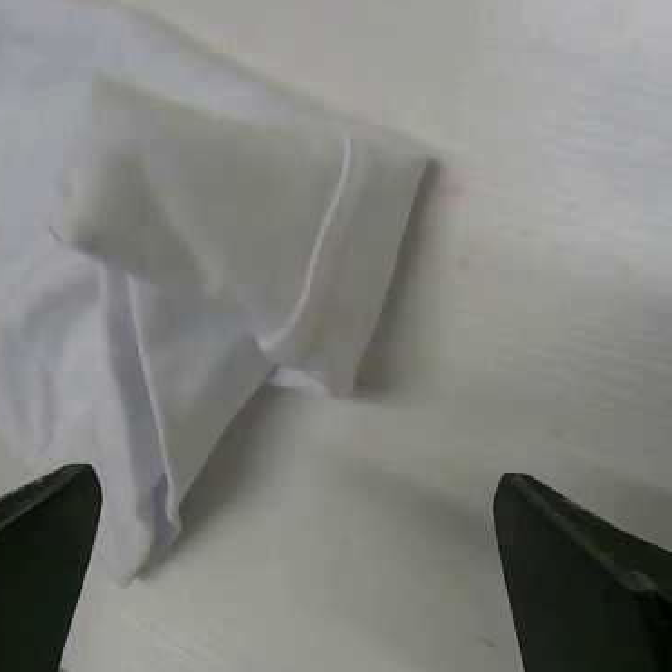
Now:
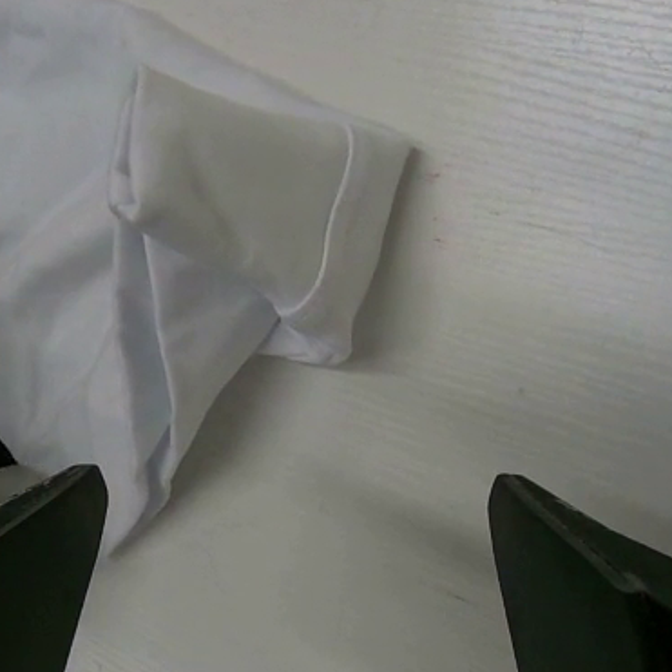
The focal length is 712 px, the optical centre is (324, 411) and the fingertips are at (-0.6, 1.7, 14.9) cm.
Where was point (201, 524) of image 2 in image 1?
[222, 550]
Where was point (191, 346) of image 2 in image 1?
[179, 377]
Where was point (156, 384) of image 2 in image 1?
[145, 413]
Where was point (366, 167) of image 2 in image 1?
[364, 184]
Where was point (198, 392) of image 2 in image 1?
[192, 422]
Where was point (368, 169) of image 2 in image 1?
[366, 185]
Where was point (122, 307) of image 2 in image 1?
[112, 332]
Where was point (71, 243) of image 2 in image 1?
[76, 263]
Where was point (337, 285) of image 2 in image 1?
[325, 314]
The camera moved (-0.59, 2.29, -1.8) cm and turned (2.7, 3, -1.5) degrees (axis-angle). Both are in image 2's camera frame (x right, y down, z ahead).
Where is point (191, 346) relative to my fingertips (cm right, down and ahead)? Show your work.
Match in image 1: (179, 377)
Lens distortion: small
Corrected for the turn = (179, 377) rotated by (-2.7, -3, 1.5) degrees = (140, 406)
Shift in y = 406 - 346 = 60 px
Pixels from centre = 406 - 411 = -5 px
Depth = (focal length · move down - pixels from centre · move ahead) / shift = (712 · 2.29 - (-5) · (-1.8)) / 60 = (1630.48 - 9) / 60 = 1621.48 / 60 = 27.0 cm
Right of the camera = (x - centre x) · depth / focal length = (191 - 324) · 27.0 / 712 = -5.0 cm
Down from the camera = (y - centre y) · depth / focal length = (346 - 411) · 27.0 / 712 = -2.5 cm
From the fingertips = (right, down, depth) - fingertips = (-5.0, -2.5, 27.0) - (-0.6, 1.7, 14.9) = (-4.4, -4.2, 12.1) cm
Between the fingers? no
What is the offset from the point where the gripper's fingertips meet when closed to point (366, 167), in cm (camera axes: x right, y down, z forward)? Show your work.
Match in image 1: (364, 184)
Lens distortion: small
Corrected for the turn = (364, 184) rotated by (-2.7, -3, 1.5) degrees = (332, 221)
Shift in y = 221 - 167 = 54 px
Pixels from centre = 221 - 411 = -190 px
Depth = (focal length · move down - pixels from centre · move ahead) / shift = (712 · 2.29 - (-190) · (-1.8)) / 54 = (1630.48 - 342) / 54 = 1288.48 / 54 = 23.9 cm
Right of the camera = (x - centre x) · depth / focal length = (366 - 324) · 23.9 / 712 = 1.4 cm
Down from the camera = (y - centre y) · depth / focal length = (167 - 411) · 23.9 / 712 = -8.2 cm
From the fingertips = (right, down, depth) - fingertips = (1.4, -8.2, 23.9) - (-0.6, 1.7, 14.9) = (2.0, -9.9, 9.0) cm
Between the fingers? no
